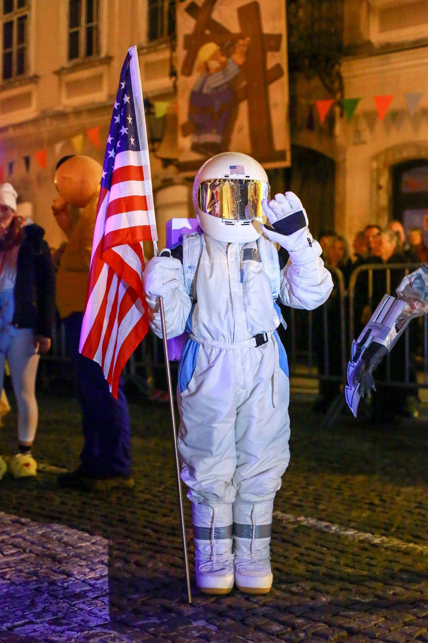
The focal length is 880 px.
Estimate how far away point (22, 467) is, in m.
5.578
